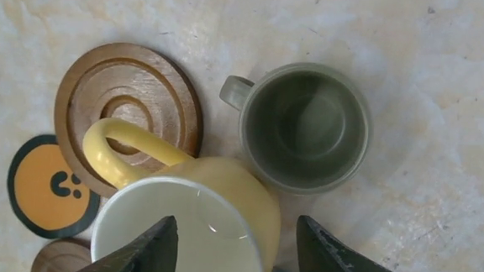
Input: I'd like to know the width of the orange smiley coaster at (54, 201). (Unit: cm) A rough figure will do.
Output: 8
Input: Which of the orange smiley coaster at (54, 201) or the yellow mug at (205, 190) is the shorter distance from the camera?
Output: yellow mug
